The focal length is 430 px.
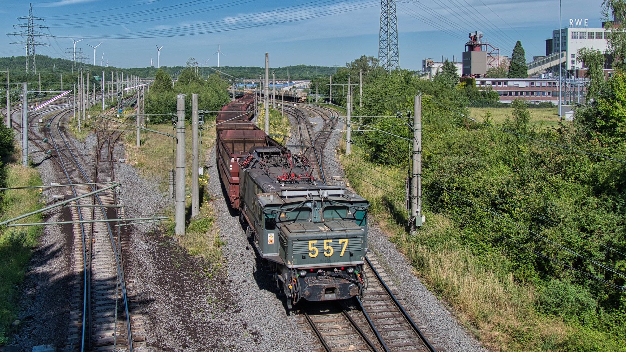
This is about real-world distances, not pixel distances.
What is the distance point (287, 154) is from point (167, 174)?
40.9ft

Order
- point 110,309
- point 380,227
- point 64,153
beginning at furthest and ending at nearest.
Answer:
point 64,153
point 380,227
point 110,309

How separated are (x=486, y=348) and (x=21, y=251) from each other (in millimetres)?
15515

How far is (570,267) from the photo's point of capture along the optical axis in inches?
511

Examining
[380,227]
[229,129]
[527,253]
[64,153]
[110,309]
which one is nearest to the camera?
[110,309]

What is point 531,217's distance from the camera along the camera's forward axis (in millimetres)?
15500

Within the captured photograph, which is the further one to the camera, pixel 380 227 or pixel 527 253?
pixel 380 227

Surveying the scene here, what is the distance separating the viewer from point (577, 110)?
26.1 m

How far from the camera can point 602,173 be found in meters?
17.0

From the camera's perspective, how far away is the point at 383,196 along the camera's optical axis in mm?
21859

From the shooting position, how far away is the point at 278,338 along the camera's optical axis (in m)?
10.6

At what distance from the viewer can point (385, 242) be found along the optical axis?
17.3 meters

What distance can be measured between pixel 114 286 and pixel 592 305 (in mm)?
13862

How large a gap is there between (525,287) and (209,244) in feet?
36.5

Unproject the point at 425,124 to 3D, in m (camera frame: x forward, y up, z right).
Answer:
(28.52, 3.36, 7.45)

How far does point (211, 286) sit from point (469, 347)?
757 cm

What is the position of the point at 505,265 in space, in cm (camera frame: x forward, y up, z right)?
(1438, -296, 639)

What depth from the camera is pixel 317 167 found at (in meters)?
27.0

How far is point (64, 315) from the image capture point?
1158 centimetres

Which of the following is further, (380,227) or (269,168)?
(380,227)

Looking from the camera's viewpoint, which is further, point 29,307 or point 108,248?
point 108,248

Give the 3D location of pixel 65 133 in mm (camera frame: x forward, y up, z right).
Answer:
(40188, 3983, -23037)

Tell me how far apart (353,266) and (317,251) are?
1.19m
